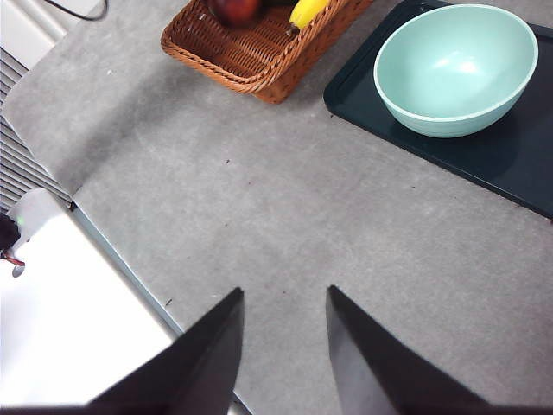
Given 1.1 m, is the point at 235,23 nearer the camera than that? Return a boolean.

True

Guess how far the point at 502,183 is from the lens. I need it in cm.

30.7 cm.

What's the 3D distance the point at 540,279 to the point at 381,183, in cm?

13.8 cm.

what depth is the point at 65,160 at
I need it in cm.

53.1 cm.

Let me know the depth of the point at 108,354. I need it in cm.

37.1 cm.

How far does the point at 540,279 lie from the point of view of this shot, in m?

0.272 m.

